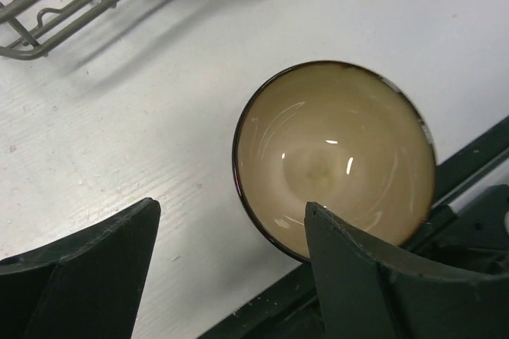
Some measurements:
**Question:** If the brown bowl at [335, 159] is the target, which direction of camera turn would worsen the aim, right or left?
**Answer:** left

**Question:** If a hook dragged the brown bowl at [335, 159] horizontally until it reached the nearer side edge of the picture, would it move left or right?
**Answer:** right

